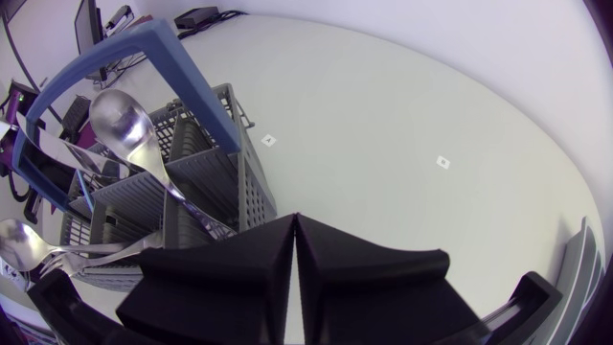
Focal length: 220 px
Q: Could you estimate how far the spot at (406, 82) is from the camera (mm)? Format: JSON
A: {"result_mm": 327}
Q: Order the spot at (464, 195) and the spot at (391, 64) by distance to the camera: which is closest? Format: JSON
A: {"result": "spot at (464, 195)"}
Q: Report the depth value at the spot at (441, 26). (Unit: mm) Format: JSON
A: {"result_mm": 310}
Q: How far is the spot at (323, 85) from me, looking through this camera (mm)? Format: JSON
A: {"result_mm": 343}
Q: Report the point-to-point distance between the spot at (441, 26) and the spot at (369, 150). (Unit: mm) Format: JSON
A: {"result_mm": 339}
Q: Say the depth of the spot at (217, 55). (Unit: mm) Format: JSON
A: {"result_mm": 479}
